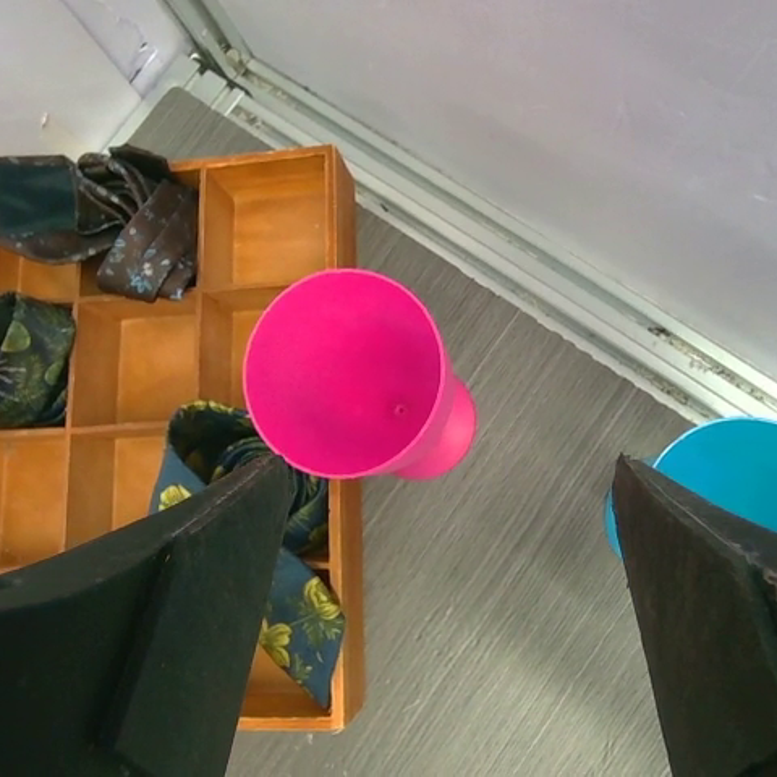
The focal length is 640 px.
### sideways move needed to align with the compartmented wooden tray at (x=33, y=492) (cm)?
left: 28.6cm

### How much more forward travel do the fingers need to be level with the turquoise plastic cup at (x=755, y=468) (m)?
0.061m

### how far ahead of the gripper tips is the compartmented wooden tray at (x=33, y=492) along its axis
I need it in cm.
14.2cm

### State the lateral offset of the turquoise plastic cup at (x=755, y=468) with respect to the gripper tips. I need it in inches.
right: 4.9in

